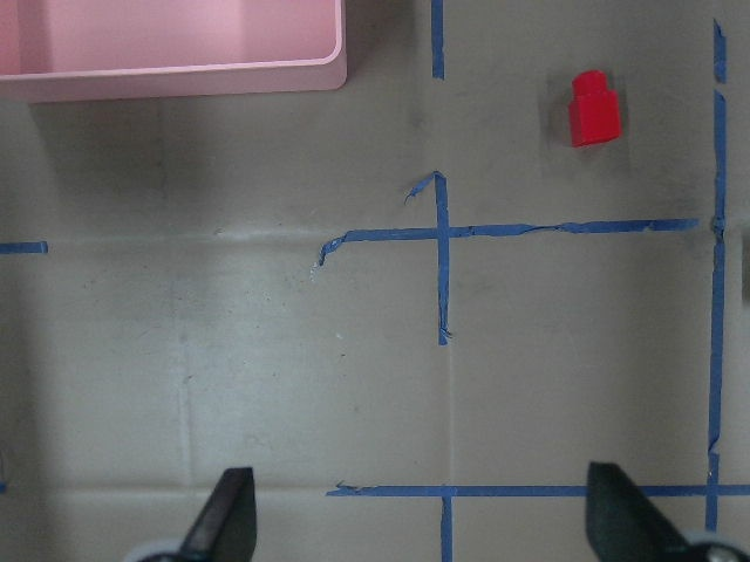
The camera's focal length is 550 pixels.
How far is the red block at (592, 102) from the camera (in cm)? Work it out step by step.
Physical size ~ 5.8 cm
Endpoints: (589, 72), (597, 141)
Size in pixels = sqrt((597 - 589)**2 + (141 - 72)**2) = 69 px
Distance from the camera = focal length * physical size / size in pixels = 550 * 5.8 / 69 = 46.2 cm
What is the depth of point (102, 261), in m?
0.512
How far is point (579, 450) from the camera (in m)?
0.496
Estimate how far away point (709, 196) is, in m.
0.469
